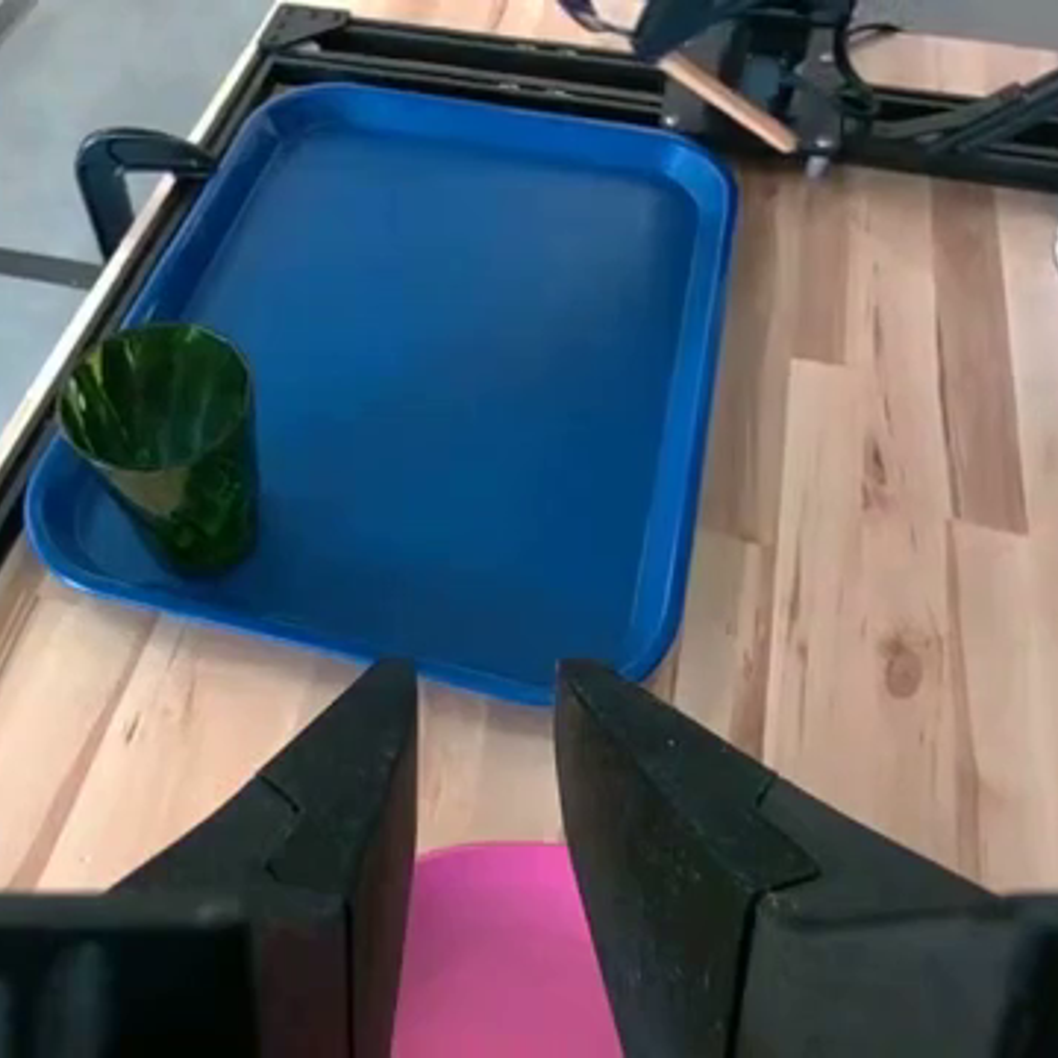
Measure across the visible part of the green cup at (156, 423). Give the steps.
Actual span ~ 11.9 cm
Edge pixels: (150, 324), (166, 562)
Span in the image = sqrt((166 - 150)**2 + (562 - 324)**2) = 239 px
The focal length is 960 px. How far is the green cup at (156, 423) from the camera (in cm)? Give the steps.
Distance = focal length * actual span / span in the image = 960 * 11.9 / 239 = 47.8 cm
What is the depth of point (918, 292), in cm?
62.7
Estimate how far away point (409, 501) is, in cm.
53.9
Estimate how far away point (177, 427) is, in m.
0.482
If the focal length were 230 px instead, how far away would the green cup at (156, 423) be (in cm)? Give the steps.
Distance = focal length * actual span / span in the image = 230 * 11.9 / 239 = 11.5 cm
